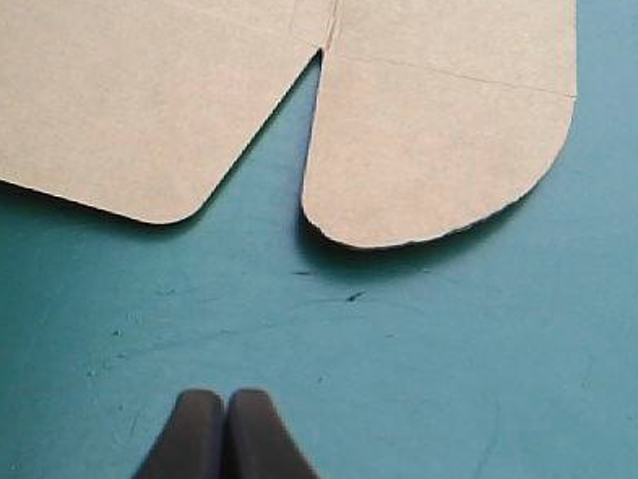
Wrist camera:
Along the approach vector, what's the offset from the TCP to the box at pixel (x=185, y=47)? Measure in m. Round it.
Depth-wise, along the approach, the box at pixel (x=185, y=47) lies in front of the fingers by 0.22 metres.
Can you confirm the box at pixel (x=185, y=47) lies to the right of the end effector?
no
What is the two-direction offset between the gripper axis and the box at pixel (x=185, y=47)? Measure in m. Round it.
The alignment correction needed for the box at pixel (x=185, y=47) in the gripper frame is 0.01 metres left and 0.03 metres up.
